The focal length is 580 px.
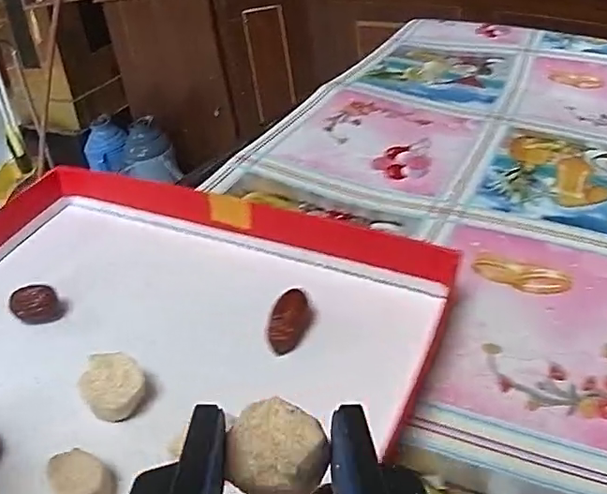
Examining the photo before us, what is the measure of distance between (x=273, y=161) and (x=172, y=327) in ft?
0.55

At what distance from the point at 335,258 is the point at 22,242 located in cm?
20.0

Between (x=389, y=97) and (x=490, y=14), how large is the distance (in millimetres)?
904

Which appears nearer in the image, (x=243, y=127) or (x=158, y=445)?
(x=158, y=445)

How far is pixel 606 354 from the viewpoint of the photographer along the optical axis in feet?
0.78

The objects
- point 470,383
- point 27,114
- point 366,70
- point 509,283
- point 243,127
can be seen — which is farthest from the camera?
point 27,114

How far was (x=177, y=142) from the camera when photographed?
1.74 metres

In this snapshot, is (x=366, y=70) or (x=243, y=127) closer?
(x=366, y=70)

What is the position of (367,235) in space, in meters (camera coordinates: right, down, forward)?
(0.031, -0.006, 0.277)

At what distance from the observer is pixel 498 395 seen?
228mm

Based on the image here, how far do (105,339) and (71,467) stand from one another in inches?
3.24

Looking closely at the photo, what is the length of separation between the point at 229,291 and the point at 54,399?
10.0 cm

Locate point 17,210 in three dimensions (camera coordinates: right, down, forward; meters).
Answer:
(-0.178, -0.025, 0.330)

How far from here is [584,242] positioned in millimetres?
302

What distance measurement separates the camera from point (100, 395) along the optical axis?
21.7 cm

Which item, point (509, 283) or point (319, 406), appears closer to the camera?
point (319, 406)

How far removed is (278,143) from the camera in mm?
418

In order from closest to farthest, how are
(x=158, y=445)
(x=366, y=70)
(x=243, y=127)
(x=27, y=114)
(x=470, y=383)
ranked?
(x=158, y=445), (x=470, y=383), (x=366, y=70), (x=243, y=127), (x=27, y=114)

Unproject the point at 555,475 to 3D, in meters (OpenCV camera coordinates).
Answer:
(0.096, 0.085, 0.192)

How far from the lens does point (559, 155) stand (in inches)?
15.27

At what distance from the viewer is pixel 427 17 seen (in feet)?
4.24

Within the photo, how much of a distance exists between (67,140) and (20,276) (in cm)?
198.0

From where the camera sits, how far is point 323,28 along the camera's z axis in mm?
1454
